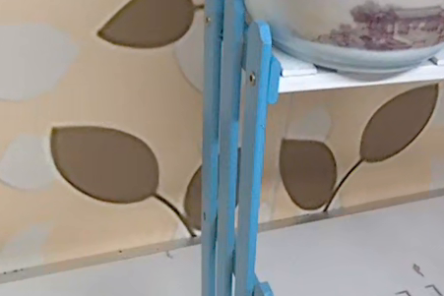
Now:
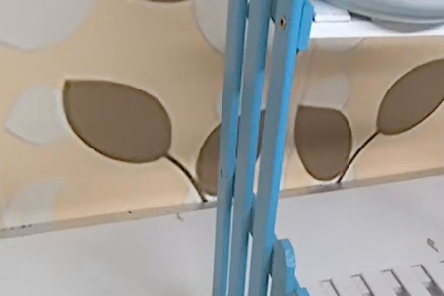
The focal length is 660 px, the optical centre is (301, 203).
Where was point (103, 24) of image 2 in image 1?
[88, 72]
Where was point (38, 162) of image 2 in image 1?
[29, 208]
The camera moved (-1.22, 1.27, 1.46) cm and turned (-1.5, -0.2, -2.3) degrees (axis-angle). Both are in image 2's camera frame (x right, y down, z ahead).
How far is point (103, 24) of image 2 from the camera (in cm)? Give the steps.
In image 1: (88, 72)
Lens distortion: small, but non-square pixels can throw off triangulation
Estimated depth ≈ 55.3 cm
